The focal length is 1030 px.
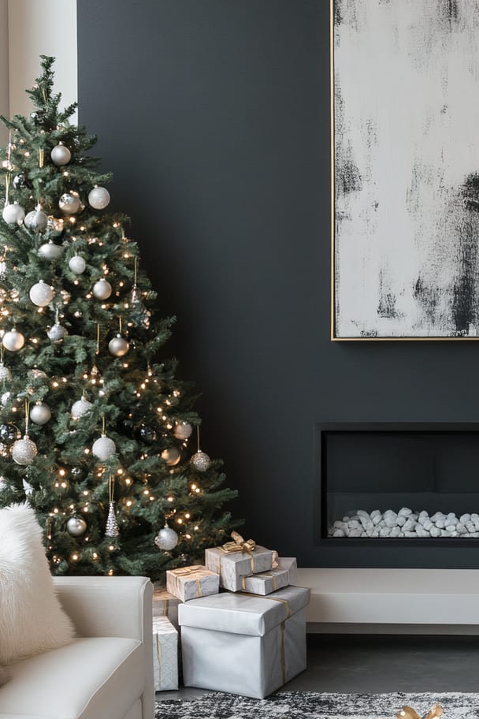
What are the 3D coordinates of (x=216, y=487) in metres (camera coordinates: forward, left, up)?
(4.52, 0.10, -0.56)

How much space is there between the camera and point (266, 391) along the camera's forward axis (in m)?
4.68

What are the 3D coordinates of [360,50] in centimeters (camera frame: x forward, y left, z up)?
(453, -52, 134)

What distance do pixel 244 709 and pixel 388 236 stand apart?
2.09 metres

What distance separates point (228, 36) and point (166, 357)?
1.46 meters

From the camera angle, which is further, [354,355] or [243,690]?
[354,355]

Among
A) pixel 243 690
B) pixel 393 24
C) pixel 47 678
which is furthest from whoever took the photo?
pixel 393 24

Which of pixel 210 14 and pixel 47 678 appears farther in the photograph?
pixel 210 14

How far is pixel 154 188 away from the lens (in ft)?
15.3

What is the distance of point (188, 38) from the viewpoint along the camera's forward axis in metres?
4.62

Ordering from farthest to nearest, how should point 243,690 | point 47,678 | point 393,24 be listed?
point 393,24
point 243,690
point 47,678

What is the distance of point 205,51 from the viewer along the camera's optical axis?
182 inches

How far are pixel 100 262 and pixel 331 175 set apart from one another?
3.93ft

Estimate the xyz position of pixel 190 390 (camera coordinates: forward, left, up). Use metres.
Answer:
(4.69, 0.22, -0.14)

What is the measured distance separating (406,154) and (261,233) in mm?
716

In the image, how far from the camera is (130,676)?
286 cm

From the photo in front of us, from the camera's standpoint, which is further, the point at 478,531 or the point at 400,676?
the point at 478,531

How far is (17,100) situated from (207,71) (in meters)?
0.92

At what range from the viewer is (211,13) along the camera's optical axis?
4.61 meters

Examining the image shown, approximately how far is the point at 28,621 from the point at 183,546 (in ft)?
4.54

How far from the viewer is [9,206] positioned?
3.99 metres

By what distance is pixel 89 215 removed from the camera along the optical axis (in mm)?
4189

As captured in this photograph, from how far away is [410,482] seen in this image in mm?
4760
